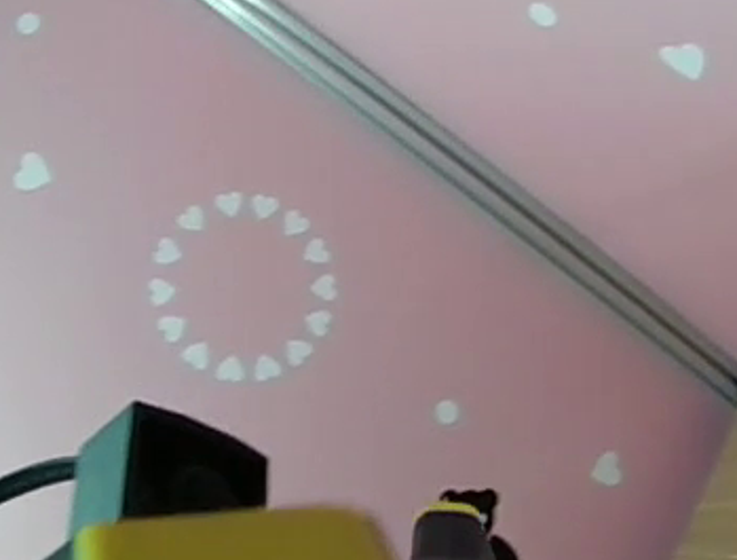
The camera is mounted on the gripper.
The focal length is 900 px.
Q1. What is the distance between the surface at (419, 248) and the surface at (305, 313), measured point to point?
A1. about 12.8 centimeters

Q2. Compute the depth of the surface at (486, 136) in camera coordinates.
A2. about 83.0 centimeters

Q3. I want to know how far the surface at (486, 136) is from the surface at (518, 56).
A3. about 13.4 centimeters

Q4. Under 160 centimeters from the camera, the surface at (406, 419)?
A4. yes

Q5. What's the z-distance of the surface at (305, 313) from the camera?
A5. about 81.0 centimeters

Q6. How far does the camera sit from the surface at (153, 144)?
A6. about 80.2 centimeters

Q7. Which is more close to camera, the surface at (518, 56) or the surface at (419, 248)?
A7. the surface at (518, 56)

